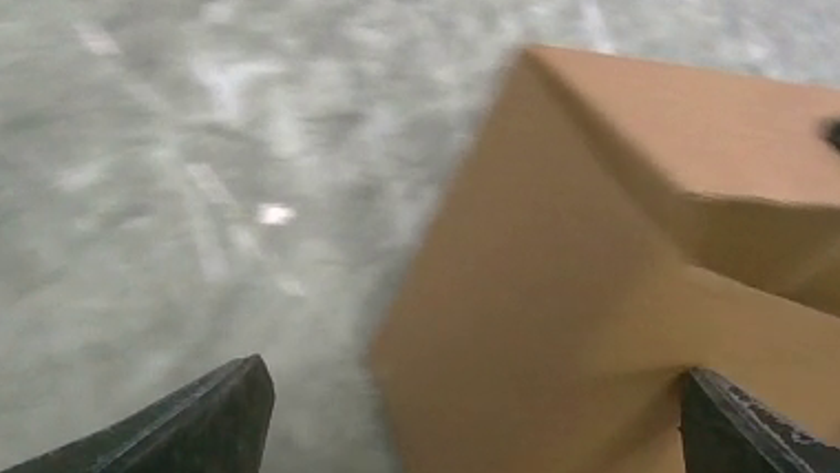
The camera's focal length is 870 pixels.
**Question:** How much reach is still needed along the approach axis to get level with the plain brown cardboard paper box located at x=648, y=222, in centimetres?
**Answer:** Approximately 1.1 cm.

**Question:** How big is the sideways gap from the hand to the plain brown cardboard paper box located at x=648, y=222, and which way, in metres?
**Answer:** 0.028 m to the right, approximately.

